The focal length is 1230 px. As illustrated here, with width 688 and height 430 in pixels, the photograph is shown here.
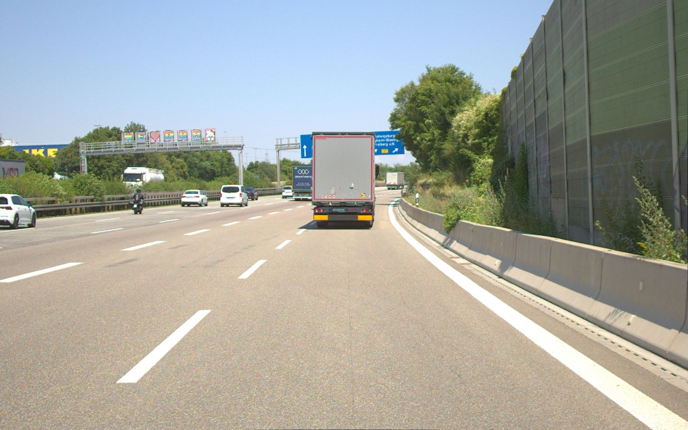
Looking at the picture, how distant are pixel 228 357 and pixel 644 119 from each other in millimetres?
8279

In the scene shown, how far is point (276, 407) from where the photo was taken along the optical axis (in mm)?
8727

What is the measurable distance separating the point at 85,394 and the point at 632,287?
6634 millimetres

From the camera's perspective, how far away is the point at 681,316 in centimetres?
1155

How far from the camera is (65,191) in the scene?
7319 cm

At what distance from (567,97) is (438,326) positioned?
12.3 metres

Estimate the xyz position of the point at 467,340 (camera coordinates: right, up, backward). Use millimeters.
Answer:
(1292, -1331, -12660)

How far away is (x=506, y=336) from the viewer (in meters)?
13.1

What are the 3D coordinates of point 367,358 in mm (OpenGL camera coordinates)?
(239, -1354, -11332)

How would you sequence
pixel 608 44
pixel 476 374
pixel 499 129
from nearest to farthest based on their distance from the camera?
pixel 476 374, pixel 608 44, pixel 499 129

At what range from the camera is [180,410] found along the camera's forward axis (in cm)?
868

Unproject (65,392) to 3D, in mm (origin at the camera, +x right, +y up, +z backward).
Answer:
(-2121, -1389, -9417)

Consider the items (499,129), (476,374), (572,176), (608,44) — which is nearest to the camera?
(476,374)

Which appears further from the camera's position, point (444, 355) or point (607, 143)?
point (607, 143)

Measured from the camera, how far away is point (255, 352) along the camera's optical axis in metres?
11.7

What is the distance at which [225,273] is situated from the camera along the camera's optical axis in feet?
75.9

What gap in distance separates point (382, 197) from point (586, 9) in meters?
28.6

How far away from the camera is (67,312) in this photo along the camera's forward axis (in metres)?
15.8

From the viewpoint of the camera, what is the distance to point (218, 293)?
1845 centimetres

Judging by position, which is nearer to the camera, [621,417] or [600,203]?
[621,417]

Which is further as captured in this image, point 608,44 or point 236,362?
point 608,44

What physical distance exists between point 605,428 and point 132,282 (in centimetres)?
1383

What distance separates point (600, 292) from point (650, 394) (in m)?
5.86
